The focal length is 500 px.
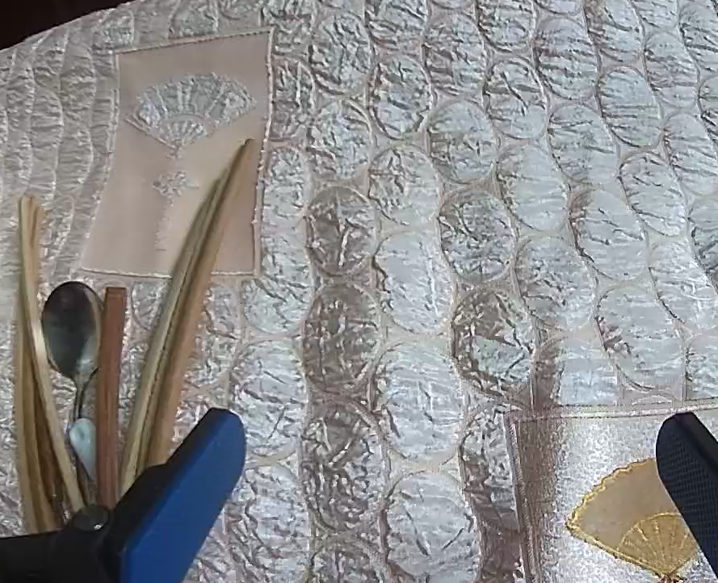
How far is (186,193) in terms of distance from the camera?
0.737 ft

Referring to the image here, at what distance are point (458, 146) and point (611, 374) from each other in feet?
0.392

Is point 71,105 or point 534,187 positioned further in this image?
point 71,105

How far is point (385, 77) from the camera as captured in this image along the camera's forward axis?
0.728 feet

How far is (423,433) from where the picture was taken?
160 mm

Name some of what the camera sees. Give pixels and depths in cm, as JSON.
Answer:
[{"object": "darker chopstick", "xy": [111, 370], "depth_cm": 18.0}, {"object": "pink quilted cloth", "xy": [519, 200], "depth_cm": 19.8}]

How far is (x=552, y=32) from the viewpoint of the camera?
20.8 centimetres

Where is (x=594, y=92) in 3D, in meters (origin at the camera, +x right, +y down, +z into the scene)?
(0.112, -0.097, 0.208)

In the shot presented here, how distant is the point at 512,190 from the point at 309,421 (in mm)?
125

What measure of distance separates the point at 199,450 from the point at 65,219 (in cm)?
20.2

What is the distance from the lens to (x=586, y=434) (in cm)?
14.8

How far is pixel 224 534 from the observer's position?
0.502 ft

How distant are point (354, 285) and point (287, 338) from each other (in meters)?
0.033

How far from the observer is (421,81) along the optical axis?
220mm

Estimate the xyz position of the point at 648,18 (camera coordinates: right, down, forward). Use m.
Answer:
(0.147, -0.145, 0.199)

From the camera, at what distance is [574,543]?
0.431ft

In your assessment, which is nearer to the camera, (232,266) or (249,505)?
(249,505)

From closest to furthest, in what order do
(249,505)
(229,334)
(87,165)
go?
(249,505) < (229,334) < (87,165)
